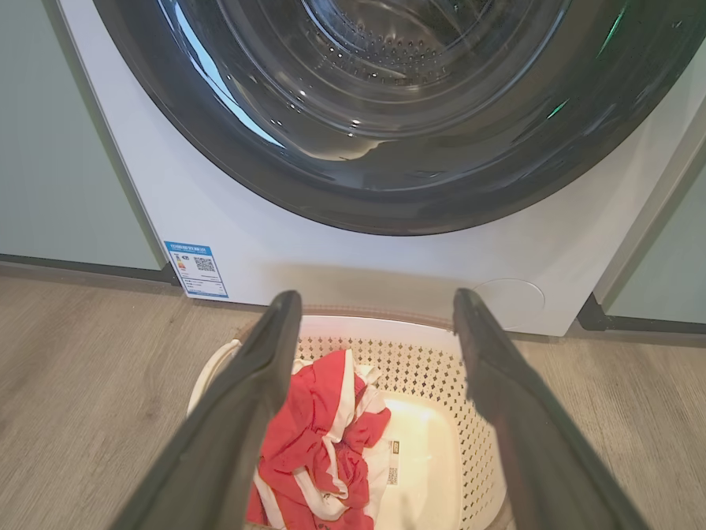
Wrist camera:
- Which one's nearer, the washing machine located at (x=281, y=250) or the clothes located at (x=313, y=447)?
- The clothes is the nearer one.
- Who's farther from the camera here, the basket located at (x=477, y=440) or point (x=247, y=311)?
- That would be point (x=247, y=311).
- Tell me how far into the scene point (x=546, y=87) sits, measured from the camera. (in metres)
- Around 0.310 metres.
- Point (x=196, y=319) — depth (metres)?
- That's 0.666 metres.
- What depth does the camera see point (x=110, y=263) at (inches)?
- It's roughly 25.1 inches from the lens.
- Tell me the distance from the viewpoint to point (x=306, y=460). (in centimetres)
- Roughly 38.6 centimetres from the viewpoint.
